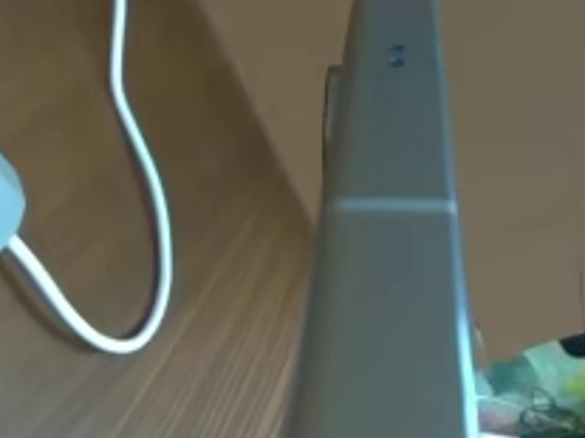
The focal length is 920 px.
Prompt: Which is the more distant of the spot at pixel 77,52 and the spot at pixel 18,241? Reply in plain English.
Response: Given the spot at pixel 77,52 and the spot at pixel 18,241, the farther one from the lens is the spot at pixel 77,52.

Prompt: Checking: how far is the spot at pixel 74,413 from my camera right now (meters)? Reply in plain English.
Response: The camera depth at the spot at pixel 74,413 is 0.508 m.

Prompt: How much farther away does the spot at pixel 202,111 sit than the spot at pixel 430,354 (meters)? Reply in plain English.
Response: The depth of the spot at pixel 202,111 minus the depth of the spot at pixel 430,354 comes out to 0.718 m.

Prompt: Please tell me the depth of the spot at pixel 563,105 as seen from the camera. In meters, please. Reply in plain English.
Response: From the lens, the spot at pixel 563,105 is about 0.830 m away.

Prompt: what is distance of the spot at pixel 122,309 to the camera
In meters, please. Reply in plain English.
Response: Seen from the camera, the spot at pixel 122,309 lies at a depth of 0.584 m.

